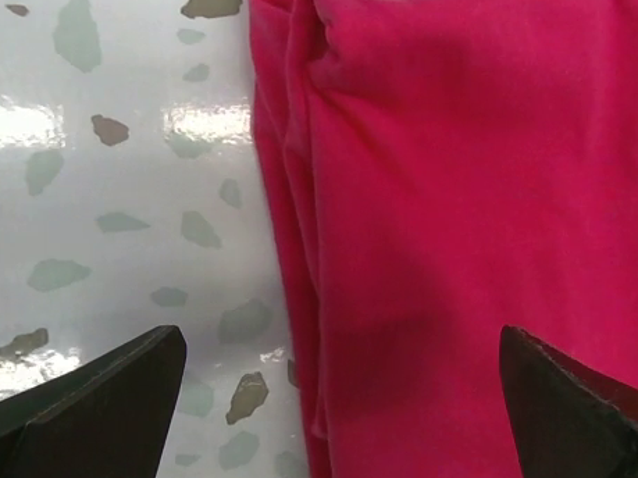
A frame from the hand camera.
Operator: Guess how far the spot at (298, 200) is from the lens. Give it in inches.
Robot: Approximately 6.7in.
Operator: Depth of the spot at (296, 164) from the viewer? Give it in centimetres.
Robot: Approximately 16.8cm.
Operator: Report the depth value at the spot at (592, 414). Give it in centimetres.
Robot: Approximately 8.4cm.
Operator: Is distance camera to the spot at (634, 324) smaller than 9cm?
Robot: No.
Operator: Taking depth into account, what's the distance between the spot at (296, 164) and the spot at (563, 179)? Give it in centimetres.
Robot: Approximately 9.3cm.
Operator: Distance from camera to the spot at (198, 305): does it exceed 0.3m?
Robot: No.
